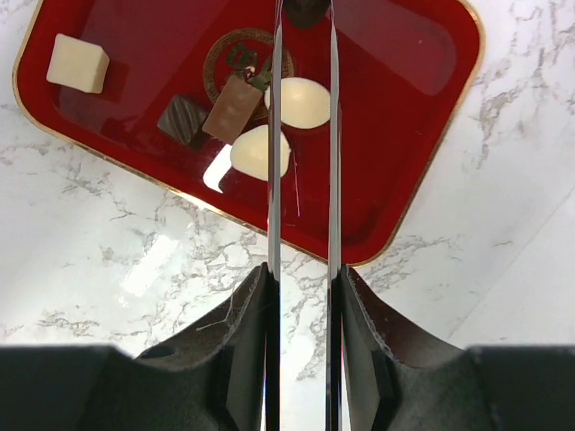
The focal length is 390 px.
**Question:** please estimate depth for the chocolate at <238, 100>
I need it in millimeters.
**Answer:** 223 mm.

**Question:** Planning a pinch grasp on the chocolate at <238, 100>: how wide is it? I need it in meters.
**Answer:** 0.021 m.

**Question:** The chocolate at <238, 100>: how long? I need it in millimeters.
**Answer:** 35 mm.

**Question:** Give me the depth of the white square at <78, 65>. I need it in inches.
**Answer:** 8.7 in.

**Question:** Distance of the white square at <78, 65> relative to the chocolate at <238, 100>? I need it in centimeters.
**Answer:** 9.4 cm.

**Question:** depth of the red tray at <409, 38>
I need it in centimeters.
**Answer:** 23.5 cm.

